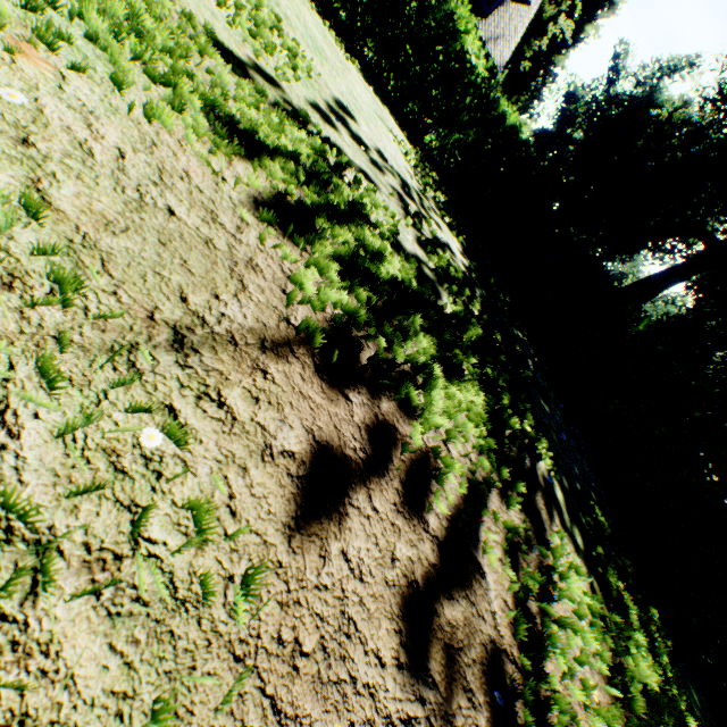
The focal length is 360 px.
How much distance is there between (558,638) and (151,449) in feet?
8.37

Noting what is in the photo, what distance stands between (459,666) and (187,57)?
11.9 ft

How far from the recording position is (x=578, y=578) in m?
2.96

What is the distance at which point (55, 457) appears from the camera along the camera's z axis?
83 cm

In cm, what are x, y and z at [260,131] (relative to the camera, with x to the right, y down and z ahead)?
(-71, -161, 253)

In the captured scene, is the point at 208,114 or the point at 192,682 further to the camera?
the point at 208,114

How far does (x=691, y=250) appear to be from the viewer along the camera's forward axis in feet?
126

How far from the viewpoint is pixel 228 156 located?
6.87ft

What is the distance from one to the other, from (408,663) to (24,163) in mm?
2144

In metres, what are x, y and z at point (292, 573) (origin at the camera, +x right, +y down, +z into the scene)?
(-0.23, 0.68, 1.17)

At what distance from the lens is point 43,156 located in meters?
1.20

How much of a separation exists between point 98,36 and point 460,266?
16.3 feet

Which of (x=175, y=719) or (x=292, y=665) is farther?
(x=292, y=665)

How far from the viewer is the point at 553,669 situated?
2.09m

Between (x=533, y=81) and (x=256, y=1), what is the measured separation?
55911 mm

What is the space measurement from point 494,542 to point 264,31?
16.5ft

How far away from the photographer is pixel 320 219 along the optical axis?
2.53 meters

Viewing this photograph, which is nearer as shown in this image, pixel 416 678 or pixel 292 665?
pixel 292 665

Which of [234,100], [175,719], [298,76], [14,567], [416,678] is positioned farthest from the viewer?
[298,76]

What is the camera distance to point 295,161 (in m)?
2.71

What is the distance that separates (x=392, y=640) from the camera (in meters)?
1.36

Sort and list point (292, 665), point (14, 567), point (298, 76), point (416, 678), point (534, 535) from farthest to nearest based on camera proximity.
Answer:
point (298, 76) → point (534, 535) → point (416, 678) → point (292, 665) → point (14, 567)

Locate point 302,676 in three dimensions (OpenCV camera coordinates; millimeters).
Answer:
(-172, 884, 1027)
